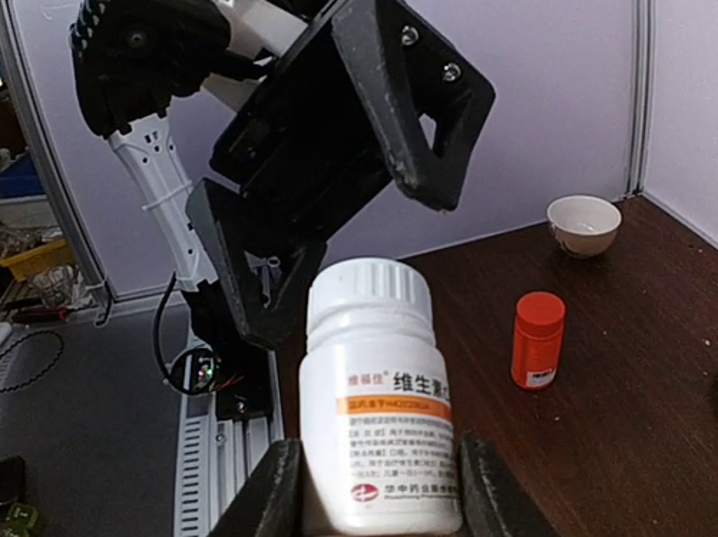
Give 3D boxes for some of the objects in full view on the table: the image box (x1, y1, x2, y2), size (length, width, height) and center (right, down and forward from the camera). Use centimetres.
- red bottle: [512, 292, 566, 390]; [5.3, 4.4, 10.7]; [19.2, 9.1, 50.5] cm

